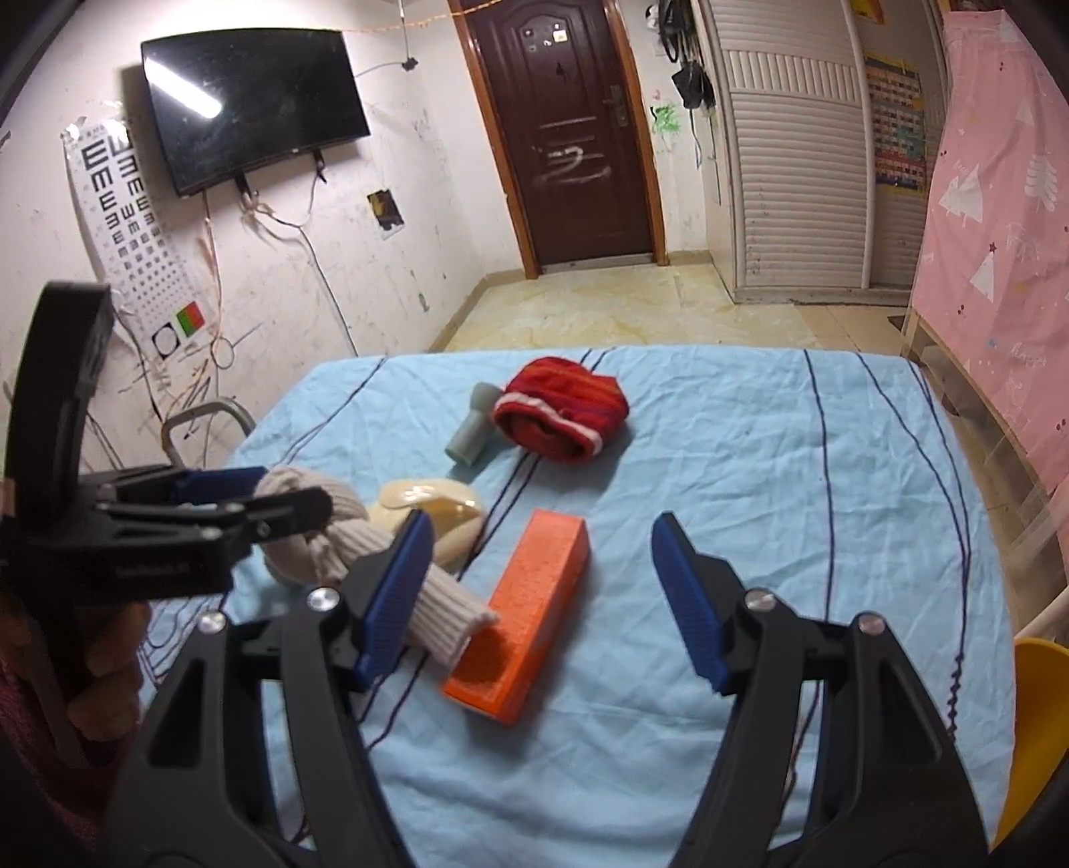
How wide must the gripper open to fit around the object at column 565, row 418 (centimetres)? No need to be exact. About 7 centimetres across.
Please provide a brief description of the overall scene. The photo shows an indoor room in which several small objects rest on a surface covered with light blue fabric, with black and blue gripper parts in the foreground. Behind the surface are marked white walls, a closed door and a large white cupboard.
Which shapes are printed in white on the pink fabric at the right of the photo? Stylised trees
Could you estimate how far the object at column 565, row 418 is from the camera (centimetres)? No need to be exact. Estimated at 22 centimetres.
Depth-wise, the brown door at column 568, row 134 or the orange box at column 528, row 615: which comes first? The orange box.
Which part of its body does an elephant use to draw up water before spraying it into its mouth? Its trunk
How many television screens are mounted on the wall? There is one television screen mounted on the wall.
